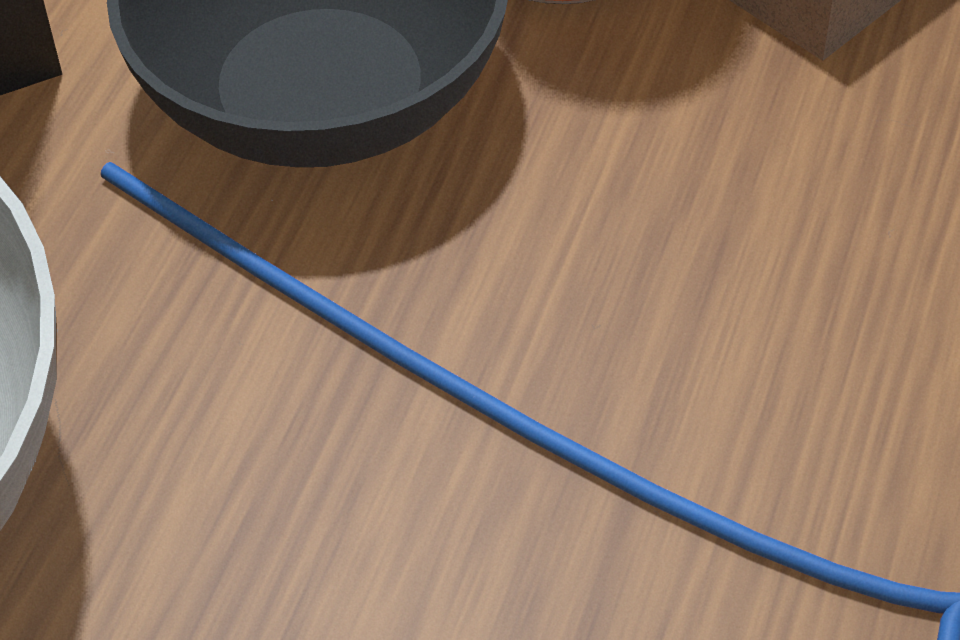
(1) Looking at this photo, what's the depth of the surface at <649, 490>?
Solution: 467 millimeters
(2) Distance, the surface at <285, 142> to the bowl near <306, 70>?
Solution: 63 millimeters
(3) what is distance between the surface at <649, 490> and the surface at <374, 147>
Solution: 114 millimeters
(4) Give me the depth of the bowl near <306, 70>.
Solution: 554 millimeters
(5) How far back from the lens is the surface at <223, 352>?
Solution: 500 millimeters
